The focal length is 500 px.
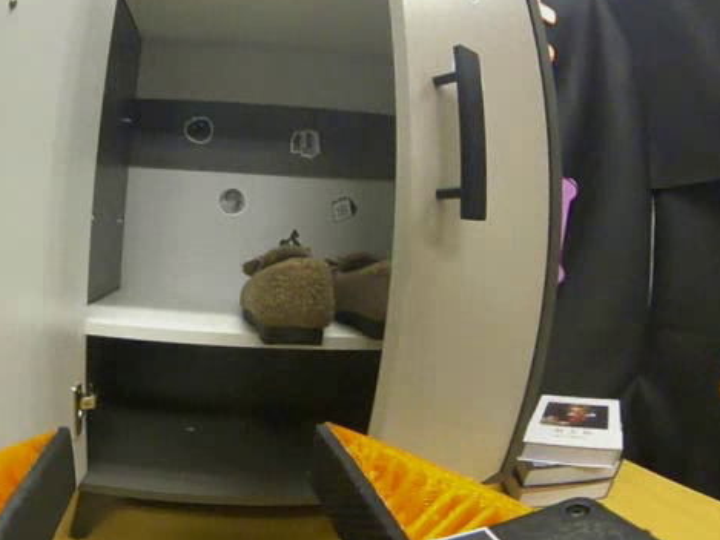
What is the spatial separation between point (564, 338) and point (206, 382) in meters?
0.85

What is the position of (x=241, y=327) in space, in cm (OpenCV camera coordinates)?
(-11.5, 6.6, 47.4)

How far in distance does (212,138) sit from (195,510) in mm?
602

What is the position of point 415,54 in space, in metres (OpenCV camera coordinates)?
(0.049, -0.171, 0.322)

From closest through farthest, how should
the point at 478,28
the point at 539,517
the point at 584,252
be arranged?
1. the point at 539,517
2. the point at 478,28
3. the point at 584,252

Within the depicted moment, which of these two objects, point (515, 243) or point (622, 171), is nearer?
point (515, 243)

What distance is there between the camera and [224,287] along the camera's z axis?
718 millimetres

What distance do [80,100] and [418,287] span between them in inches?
12.55

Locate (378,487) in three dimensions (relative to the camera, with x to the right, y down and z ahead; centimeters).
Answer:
(0.9, 6.8, 12.5)

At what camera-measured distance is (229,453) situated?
1.720 feet

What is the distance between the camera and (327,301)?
411 mm

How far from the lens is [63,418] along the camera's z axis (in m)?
0.35

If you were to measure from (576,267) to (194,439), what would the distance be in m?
0.95

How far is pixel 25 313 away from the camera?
0.27 meters

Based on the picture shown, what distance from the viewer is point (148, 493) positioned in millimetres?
406

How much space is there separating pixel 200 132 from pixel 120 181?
0.505 feet

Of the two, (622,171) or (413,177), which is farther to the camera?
(622,171)

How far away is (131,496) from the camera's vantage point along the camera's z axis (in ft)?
1.32

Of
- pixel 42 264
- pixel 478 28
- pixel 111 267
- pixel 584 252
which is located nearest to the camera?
pixel 42 264

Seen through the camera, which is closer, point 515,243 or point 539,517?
point 539,517

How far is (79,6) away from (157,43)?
39.3 cm

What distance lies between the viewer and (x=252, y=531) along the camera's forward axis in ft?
1.71

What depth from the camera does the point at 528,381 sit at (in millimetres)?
477
